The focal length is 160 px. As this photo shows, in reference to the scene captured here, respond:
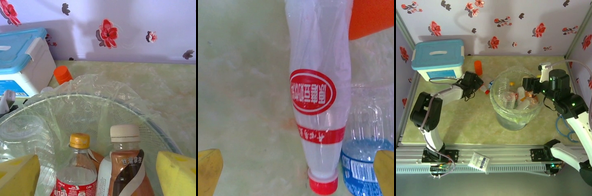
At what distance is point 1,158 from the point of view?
0.650 feet

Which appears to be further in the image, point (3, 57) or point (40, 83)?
point (40, 83)

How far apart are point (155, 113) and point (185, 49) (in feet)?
0.860

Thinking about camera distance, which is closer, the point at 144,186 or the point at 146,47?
the point at 144,186

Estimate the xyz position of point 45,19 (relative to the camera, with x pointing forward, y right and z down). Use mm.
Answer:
(623, -208, -312)

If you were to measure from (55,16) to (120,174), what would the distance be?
0.615m

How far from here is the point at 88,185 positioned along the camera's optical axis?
0.707 feet

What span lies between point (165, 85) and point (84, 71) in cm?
32.1

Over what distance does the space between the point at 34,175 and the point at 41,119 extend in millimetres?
142

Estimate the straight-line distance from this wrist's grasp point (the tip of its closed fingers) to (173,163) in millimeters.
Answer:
40

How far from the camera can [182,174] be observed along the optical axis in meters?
0.067

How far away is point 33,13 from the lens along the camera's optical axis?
62.0 cm

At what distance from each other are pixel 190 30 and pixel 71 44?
44.6 cm

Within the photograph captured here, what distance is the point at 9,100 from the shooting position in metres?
0.348

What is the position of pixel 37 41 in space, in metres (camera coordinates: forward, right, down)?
(0.550, -0.212, -0.200)

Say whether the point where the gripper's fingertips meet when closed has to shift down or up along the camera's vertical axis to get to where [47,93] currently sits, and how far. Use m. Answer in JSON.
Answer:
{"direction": "up", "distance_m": 0.043}

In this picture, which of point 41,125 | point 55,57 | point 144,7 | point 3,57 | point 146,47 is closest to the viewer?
point 41,125

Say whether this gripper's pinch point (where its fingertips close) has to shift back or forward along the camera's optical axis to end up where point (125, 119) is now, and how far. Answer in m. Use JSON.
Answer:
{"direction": "forward", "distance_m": 0.095}

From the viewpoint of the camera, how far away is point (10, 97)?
1.150ft

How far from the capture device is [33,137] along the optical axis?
0.209 metres

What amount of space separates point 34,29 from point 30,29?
0.64 inches

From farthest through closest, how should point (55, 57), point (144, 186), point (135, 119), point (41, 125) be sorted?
point (55, 57) → point (41, 125) → point (135, 119) → point (144, 186)

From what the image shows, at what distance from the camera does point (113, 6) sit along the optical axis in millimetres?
513

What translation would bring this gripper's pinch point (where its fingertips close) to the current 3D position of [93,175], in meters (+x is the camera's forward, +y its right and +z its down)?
(0.134, -0.007, 0.074)

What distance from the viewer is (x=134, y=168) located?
0.156 metres

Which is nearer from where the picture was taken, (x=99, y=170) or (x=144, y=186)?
(x=144, y=186)

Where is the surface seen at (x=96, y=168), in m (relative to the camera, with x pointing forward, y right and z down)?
(0.240, -0.003, 0.107)
